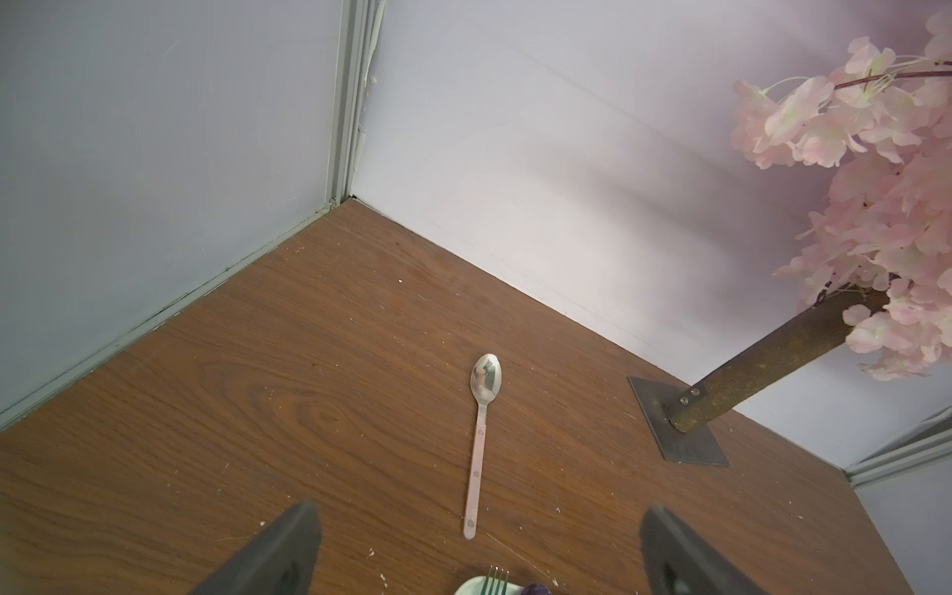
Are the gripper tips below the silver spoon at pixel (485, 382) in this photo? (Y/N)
Y.
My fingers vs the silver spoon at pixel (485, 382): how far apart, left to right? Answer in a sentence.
The lateral move that lines the hand up with the silver spoon at pixel (485, 382) is 1.1 cm to the right.
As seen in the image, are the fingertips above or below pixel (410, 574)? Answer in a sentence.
The fingertips appear above pixel (410, 574) in the image.
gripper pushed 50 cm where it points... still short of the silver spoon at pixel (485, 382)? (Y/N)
N
